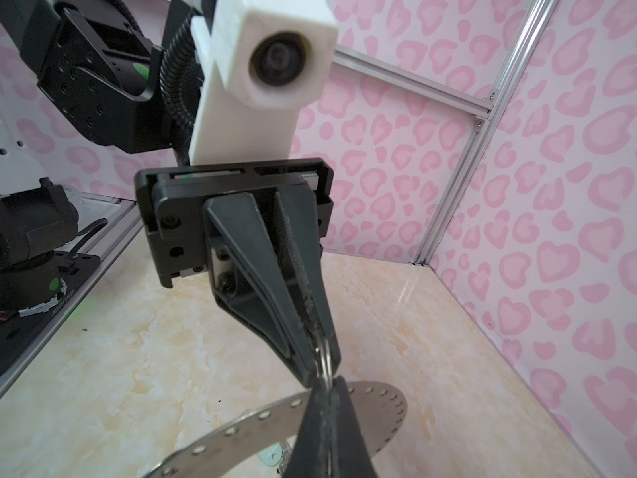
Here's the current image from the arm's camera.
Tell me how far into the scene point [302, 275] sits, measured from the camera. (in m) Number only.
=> 0.114
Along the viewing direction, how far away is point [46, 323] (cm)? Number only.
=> 33.6
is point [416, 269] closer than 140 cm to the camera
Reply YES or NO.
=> YES
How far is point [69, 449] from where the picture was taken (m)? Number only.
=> 0.248
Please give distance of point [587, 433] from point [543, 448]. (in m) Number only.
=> 0.102
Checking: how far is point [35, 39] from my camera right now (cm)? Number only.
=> 17.6
